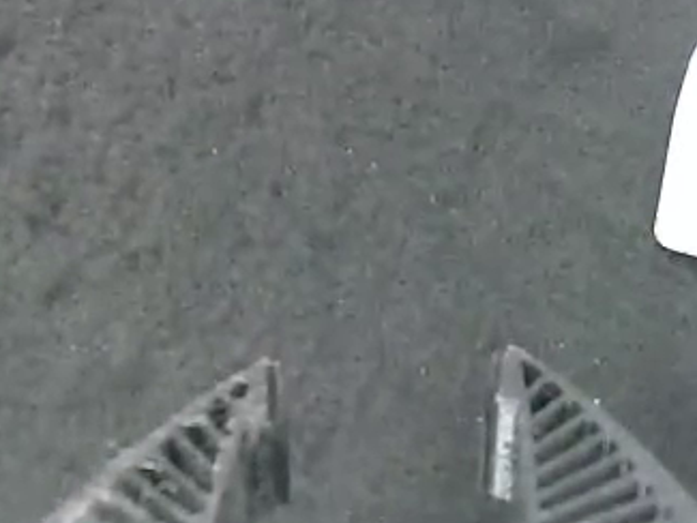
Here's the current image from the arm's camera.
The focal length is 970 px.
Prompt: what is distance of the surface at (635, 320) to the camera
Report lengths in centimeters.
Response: 18.2 centimetres

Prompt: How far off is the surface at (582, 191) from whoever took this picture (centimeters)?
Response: 19.3 centimetres

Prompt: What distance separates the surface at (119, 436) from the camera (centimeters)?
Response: 17.4 centimetres

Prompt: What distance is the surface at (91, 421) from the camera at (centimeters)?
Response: 17.6 centimetres

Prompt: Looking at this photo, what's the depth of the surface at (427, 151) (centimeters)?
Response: 19.8 centimetres

